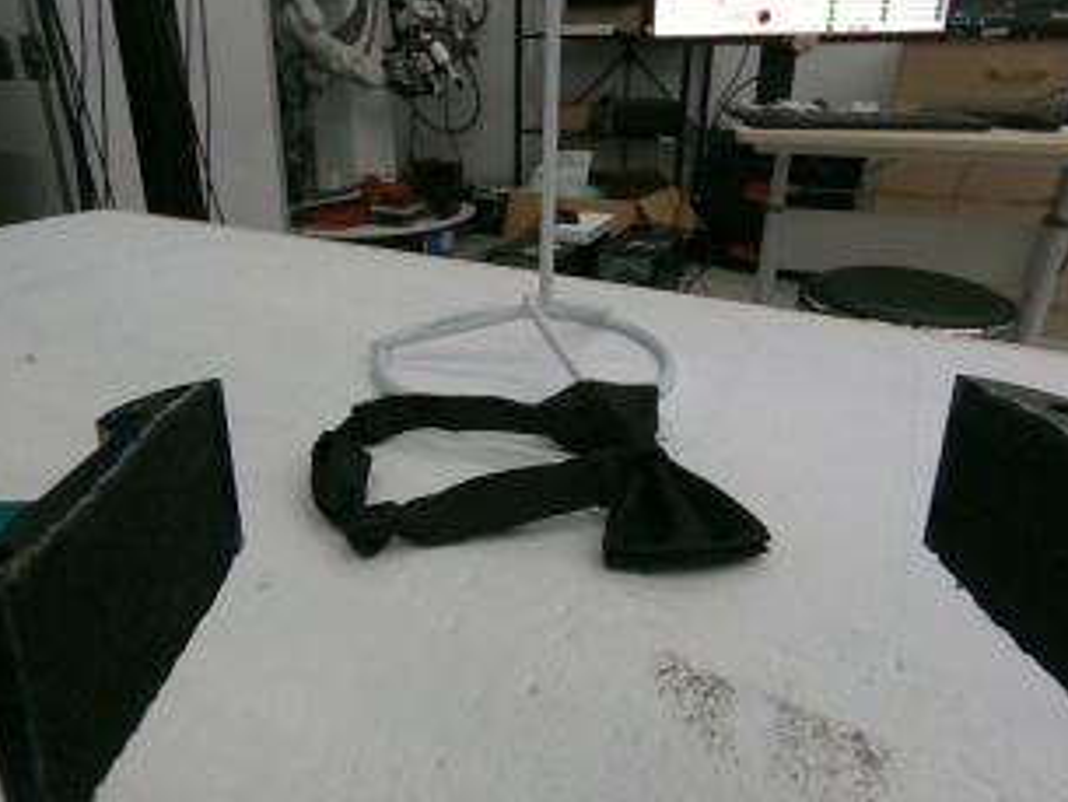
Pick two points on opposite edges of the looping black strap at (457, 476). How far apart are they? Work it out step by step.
Physical size ≈ 11.9 cm
Opposite edges: (313, 476), (695, 476)
Size in the image = 695 - 313 = 382 px
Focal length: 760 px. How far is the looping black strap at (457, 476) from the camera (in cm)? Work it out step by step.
Distance = focal length · physical size / size in the image = 760 · 11.9 / 382 = 23.7 cm
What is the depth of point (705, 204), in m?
2.62
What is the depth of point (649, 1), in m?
1.58
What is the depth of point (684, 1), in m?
1.55
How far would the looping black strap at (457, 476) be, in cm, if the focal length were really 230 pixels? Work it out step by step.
Distance = focal length · physical size / size in the image = 230 · 11.9 / 382 = 7.2 cm
